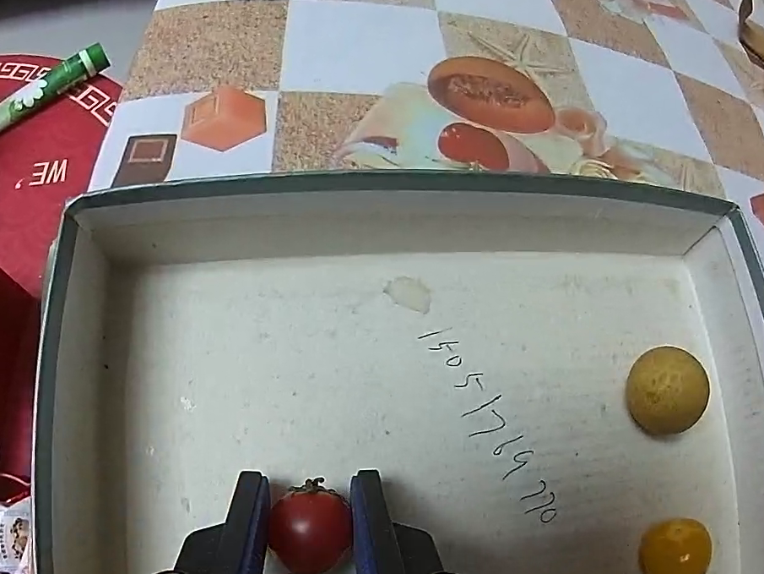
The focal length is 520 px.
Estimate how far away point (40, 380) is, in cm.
10.6
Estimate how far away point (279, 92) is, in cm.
17.3
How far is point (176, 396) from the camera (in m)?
0.136
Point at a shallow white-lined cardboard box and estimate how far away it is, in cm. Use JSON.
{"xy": [720, 237], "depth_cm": 13.4}
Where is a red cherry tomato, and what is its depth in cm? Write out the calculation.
Pixel: (311, 530)
Edges: (275, 556), (347, 503)
Apparent size = sqrt((347 - 275)**2 + (556 - 503)**2) = 89 px
True size ~ 2.0 cm
Distance from the camera = focal length * true size / apparent size = 520 * 2.0 / 89 = 11.7 cm
